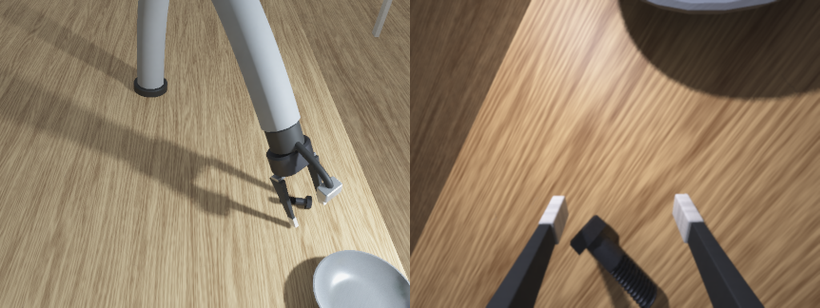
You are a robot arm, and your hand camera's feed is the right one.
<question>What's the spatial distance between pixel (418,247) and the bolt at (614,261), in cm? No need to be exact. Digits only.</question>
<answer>24</answer>
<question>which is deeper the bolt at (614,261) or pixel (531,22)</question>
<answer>pixel (531,22)</answer>
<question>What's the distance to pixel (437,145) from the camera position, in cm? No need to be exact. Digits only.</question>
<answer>114</answer>
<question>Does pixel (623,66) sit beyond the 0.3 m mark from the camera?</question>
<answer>No.</answer>
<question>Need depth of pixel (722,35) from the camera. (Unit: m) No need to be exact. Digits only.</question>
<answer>0.10</answer>
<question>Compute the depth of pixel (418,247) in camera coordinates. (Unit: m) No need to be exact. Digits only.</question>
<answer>0.19</answer>
